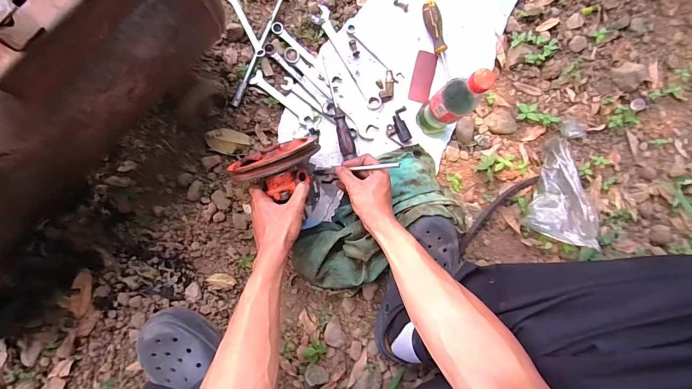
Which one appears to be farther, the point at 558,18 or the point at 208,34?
the point at 558,18

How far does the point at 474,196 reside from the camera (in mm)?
665

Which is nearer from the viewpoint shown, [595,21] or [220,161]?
[220,161]

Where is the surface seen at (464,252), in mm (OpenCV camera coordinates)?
(222, 110, 633)

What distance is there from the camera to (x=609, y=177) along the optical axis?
0.680 metres

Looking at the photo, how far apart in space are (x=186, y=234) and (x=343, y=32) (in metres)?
0.465

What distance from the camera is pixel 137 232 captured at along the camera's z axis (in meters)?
0.581

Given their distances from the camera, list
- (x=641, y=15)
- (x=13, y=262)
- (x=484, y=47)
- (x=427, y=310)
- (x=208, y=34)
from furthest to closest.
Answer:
(x=641, y=15), (x=484, y=47), (x=13, y=262), (x=208, y=34), (x=427, y=310)

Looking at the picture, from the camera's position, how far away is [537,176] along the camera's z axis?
650 mm

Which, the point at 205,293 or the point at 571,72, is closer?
the point at 205,293

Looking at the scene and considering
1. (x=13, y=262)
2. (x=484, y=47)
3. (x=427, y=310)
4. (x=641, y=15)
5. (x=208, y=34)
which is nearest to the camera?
(x=427, y=310)

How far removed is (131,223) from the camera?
1.906 feet

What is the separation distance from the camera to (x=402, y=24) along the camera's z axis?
656mm

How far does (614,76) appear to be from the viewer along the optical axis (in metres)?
0.702

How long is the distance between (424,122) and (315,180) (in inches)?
8.83

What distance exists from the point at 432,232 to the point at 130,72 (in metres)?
0.477

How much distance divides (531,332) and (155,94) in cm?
54.8

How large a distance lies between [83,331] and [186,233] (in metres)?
0.221

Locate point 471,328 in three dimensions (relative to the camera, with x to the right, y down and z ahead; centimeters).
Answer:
(13.2, 14.1, 35.5)

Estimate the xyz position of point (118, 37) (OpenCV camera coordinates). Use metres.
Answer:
(-0.250, -0.173, 0.370)

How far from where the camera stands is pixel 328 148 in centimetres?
62.3

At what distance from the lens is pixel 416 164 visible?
60.0 centimetres

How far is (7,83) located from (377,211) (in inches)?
16.70
